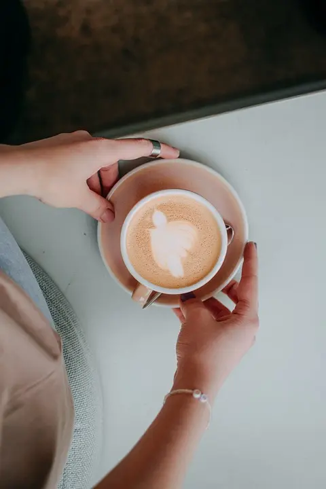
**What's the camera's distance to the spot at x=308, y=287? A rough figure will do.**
807 mm

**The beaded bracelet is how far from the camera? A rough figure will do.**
657 mm

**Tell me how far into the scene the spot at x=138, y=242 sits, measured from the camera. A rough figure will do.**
749 mm

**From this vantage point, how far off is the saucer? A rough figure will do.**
773 mm

